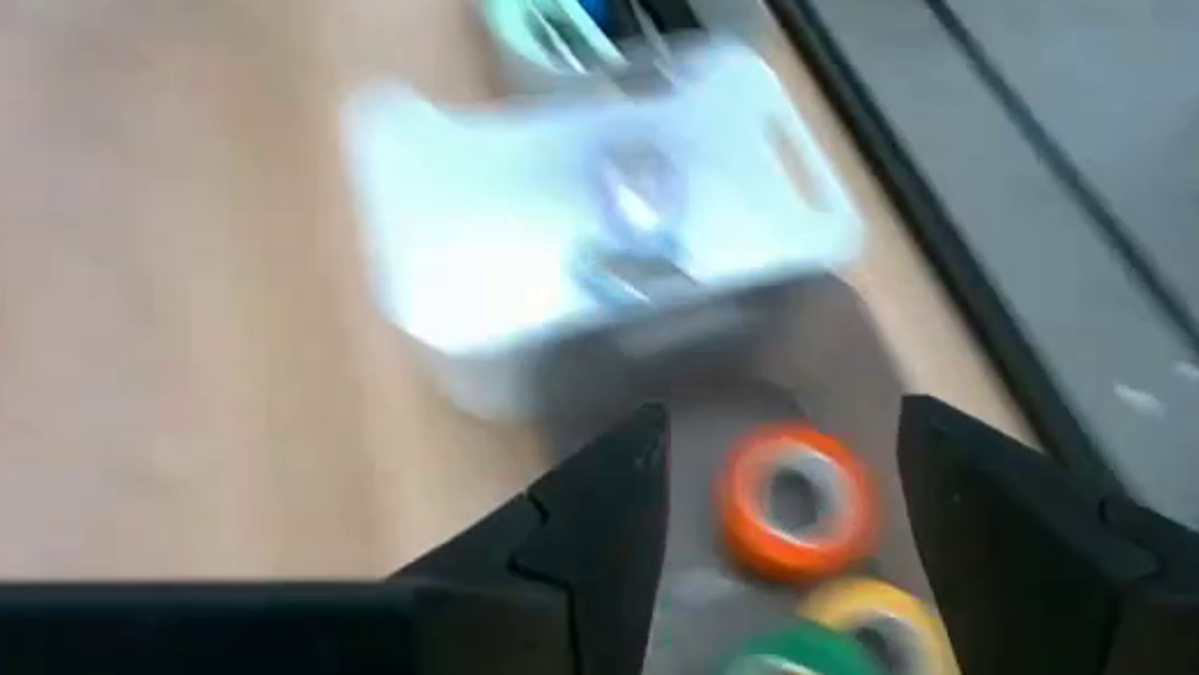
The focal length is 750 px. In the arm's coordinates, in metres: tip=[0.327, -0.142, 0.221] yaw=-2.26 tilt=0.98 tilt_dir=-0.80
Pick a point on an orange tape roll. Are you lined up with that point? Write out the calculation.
Orange tape roll: pixel (803, 544)
Going straight down, the gripper lands at: (639, 670)
Offset right in the image ≈ 0.060 m
Offset up in the image ≈ 0.043 m
Image right, in the arm's axes = (cos(yaw), sin(yaw)) = (cos(-2.26), sin(-2.26)) = (-0.636, -0.772)
Image up, in the arm's axes = (-sin(yaw), cos(yaw)) = (0.772, -0.636)
Move = offset right × image right + offset up × image up = 0.060 × (-0.636, -0.772) + 0.043 × (0.772, -0.636) = (-0.005, -0.074) m
New position = tip + move = (0.327, -0.142) + (-0.005, -0.074) = (0.322, -0.216) m
Distance to move = √((-0.005)² + (-0.074)²) = 0.074 m
Lined up (within 0.02 m)? 0.074 ≥ 0.02, so no
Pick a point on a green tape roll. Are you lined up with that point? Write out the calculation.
Green tape roll: pixel (812, 653)
Going straight down, the gripper lands at: (639, 670)
Offset right in the image ≈ 0.056 m
Offset up in the image ≈ 0.001 m
Image right, in the arm's axes = (cos(yaw), sin(yaw)) = (cos(-2.26), sin(-2.26)) = (-0.636, -0.772)
Image up, in the arm's axes = (-sin(yaw), cos(yaw)) = (0.772, -0.636)
Move = offset right × image right + offset up × image up = 0.056 × (-0.636, -0.772) + 0.001 × (0.772, -0.636) = (-0.035, -0.044) m
New position = tip + move = (0.327, -0.142) + (-0.035, -0.044) = (0.292, -0.186) m
Distance to move = √((-0.035)² + (-0.044)²) = 0.056 m
Lined up (within 0.02 m)? 0.056 ≥ 0.02, so no
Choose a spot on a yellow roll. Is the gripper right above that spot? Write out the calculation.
Yellow roll: pixel (854, 607)
Going straight down, the gripper lands at: (639, 670)
Offset right in the image ≈ 0.079 m
Offset up in the image ≈ 0.021 m
Image right, in the arm's axes = (cos(yaw), sin(yaw)) = (cos(-2.26), sin(-2.26)) = (-0.636, -0.772)
Image up, in the arm's axes = (-sin(yaw), cos(yaw)) = (0.772, -0.636)
Move = offset right × image right + offset up × image up = 0.079 × (-0.636, -0.772) + 0.021 × (0.772, -0.636) = (-0.034, -0.074) m
New position = tip + move = (0.327, -0.142) + (-0.034, -0.074) = (0.293, -0.216) m
Distance to move = √((-0.034)² + (-0.074)²) = 0.081 m
Lined up (within 0.02 m)? 0.081 ≥ 0.02, so no
